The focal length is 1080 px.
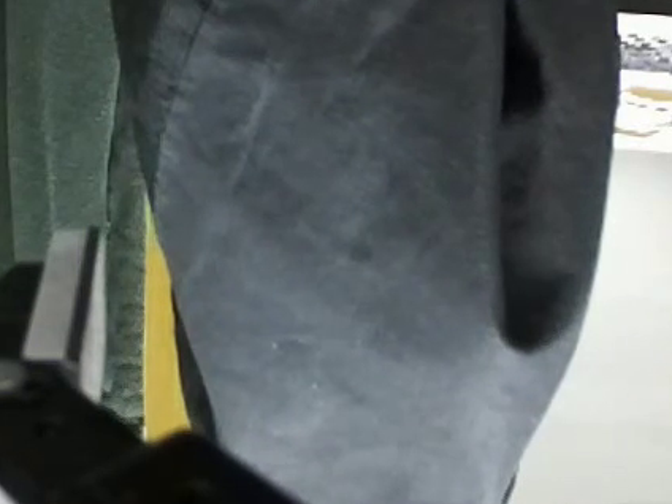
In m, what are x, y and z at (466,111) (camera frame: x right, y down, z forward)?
(0.019, -0.022, 0.169)

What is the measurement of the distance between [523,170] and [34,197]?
25.7 centimetres

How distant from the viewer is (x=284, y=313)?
0.197 meters

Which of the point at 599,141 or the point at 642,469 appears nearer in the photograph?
the point at 599,141

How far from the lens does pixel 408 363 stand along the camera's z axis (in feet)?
0.624

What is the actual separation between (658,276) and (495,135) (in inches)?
104.66

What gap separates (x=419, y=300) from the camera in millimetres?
181

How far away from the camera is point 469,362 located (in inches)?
7.26

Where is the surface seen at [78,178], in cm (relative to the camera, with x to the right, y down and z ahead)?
(-9.8, -2.8, 40.2)

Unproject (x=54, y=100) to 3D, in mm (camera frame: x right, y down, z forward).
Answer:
(-106, -57, 397)

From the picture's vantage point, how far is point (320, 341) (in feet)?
0.645

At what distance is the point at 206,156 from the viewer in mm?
186

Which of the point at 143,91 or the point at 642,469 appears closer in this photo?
the point at 143,91

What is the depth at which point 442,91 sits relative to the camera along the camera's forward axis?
16.9 cm

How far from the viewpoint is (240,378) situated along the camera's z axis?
212 millimetres

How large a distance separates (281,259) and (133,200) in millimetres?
240

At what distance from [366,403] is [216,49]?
0.070 meters

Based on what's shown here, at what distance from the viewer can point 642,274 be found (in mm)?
2722

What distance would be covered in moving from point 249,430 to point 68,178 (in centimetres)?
20.6

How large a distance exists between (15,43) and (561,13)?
27.4 centimetres
